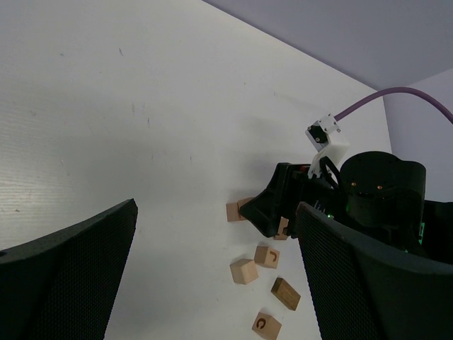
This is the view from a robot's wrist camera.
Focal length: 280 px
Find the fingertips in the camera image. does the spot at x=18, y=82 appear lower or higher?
In the camera image, the spot at x=18, y=82 appears higher than the fingertips.
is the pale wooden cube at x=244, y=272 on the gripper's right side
Yes
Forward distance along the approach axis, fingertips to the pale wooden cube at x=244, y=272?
2.8 in in the pointing direction.
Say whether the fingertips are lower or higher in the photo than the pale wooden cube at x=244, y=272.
In the photo, the fingertips appear higher than the pale wooden cube at x=244, y=272.
